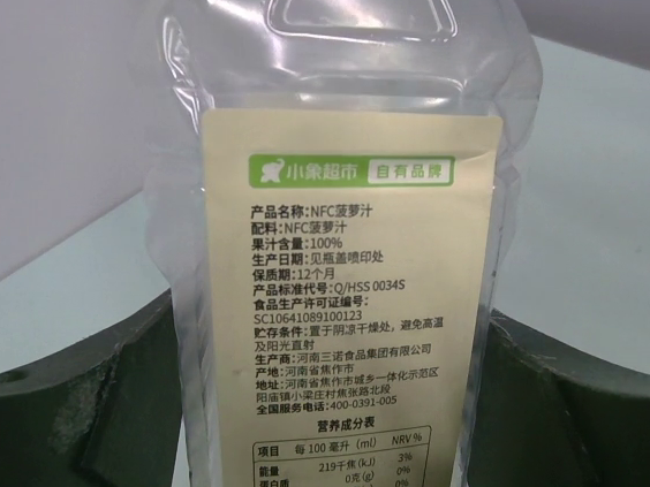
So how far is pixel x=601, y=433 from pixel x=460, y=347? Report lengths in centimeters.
4.1 centimeters

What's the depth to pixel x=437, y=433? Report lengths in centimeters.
10.7 centimeters

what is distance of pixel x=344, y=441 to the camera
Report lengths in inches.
4.0 inches

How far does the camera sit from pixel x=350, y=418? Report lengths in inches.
3.9 inches

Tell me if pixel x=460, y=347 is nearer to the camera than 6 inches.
Yes

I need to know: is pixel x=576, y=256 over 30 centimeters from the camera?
Yes

